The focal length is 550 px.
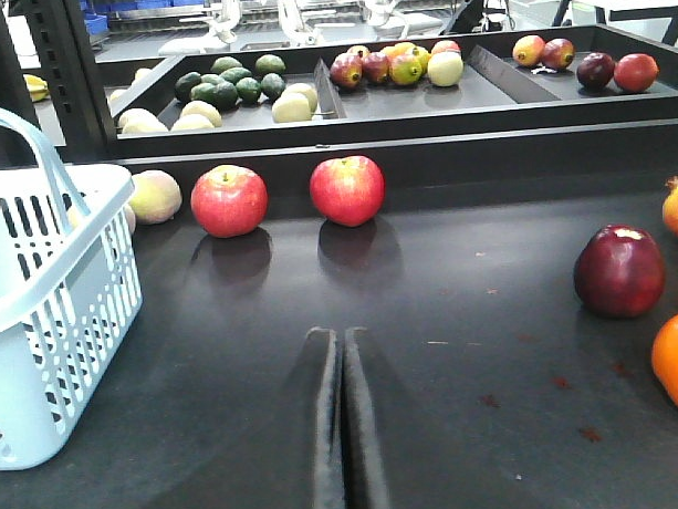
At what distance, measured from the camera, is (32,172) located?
1.846 ft

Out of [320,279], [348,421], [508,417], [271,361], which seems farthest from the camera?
[320,279]

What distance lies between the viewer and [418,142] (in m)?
0.801

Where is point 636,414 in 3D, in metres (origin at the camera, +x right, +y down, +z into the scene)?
(0.230, 0.124, 0.432)

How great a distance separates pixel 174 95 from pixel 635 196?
3.528 feet

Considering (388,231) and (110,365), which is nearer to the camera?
(110,365)

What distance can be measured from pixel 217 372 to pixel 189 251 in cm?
24.4

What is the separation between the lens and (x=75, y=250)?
16.49 inches

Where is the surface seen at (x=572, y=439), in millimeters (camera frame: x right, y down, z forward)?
(174, 138, 416)

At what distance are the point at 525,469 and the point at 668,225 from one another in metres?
0.383

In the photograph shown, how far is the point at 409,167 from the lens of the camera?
0.820 metres

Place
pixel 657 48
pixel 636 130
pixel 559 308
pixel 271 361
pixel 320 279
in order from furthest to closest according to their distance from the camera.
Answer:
pixel 657 48 → pixel 636 130 → pixel 320 279 → pixel 559 308 → pixel 271 361

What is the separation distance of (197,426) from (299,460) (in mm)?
415

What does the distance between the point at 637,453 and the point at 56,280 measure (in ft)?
1.417

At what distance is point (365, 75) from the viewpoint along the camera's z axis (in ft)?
4.575

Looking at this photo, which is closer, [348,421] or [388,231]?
[348,421]

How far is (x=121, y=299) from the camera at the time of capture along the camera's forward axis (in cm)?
53.5

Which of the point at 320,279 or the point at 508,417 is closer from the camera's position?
the point at 508,417

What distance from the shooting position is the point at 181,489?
6.4 centimetres

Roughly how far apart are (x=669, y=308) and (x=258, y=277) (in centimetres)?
43.1

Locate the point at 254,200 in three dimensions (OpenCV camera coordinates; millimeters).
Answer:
(-109, -69, 706)

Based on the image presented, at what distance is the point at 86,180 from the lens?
0.560 metres

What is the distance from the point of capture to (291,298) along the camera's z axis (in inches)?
23.81
